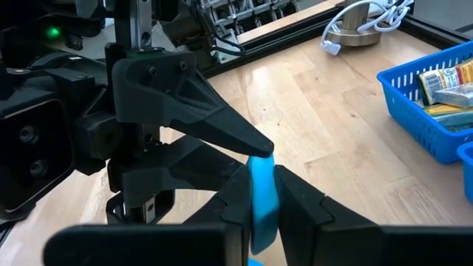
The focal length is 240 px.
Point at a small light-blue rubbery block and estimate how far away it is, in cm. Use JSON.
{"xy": [264, 200], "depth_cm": 8.7}
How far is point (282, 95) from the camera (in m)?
0.397
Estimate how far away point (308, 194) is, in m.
0.075
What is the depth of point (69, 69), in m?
0.132
